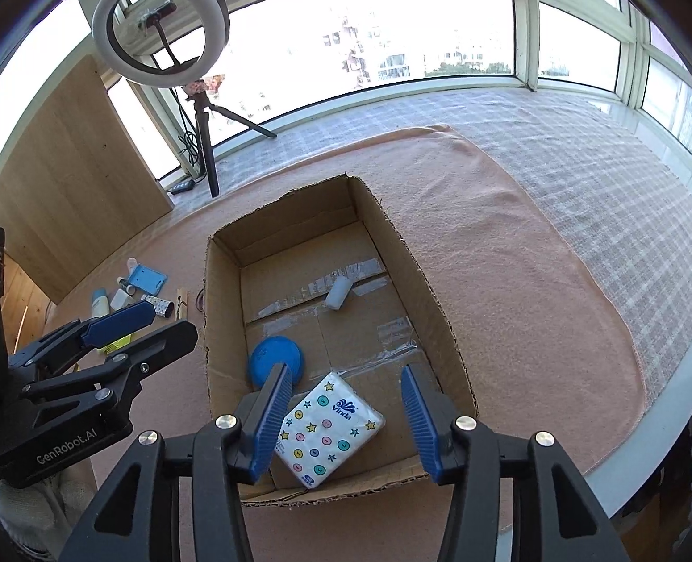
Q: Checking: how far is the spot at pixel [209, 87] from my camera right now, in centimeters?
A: 34 centimeters.
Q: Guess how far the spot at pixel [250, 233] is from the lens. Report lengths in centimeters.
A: 28 centimeters.
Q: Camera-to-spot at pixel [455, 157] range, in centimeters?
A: 35 centimeters.
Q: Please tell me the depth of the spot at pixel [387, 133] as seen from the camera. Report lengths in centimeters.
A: 41 centimeters.
